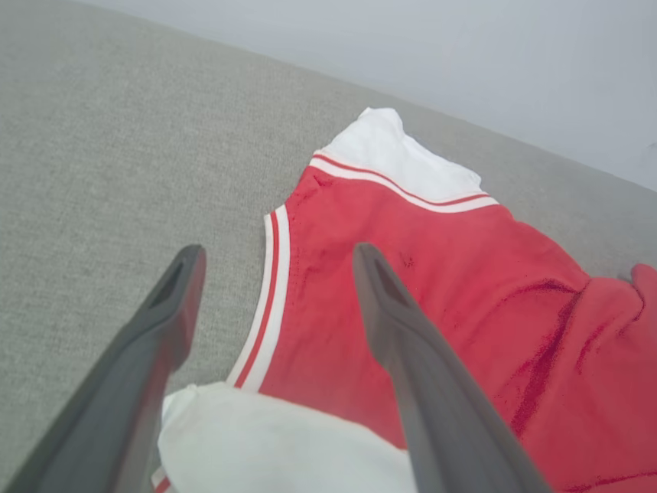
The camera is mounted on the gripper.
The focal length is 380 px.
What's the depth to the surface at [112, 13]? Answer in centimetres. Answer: Close to 36.5 cm.
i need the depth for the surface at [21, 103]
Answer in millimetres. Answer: 237 mm.
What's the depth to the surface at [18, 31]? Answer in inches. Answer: I'd say 11.4 in.
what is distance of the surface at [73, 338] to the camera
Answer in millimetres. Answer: 167 mm.
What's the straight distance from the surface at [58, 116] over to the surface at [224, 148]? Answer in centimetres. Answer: The distance is about 11.7 cm.
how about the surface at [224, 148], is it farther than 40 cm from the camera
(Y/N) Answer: N.
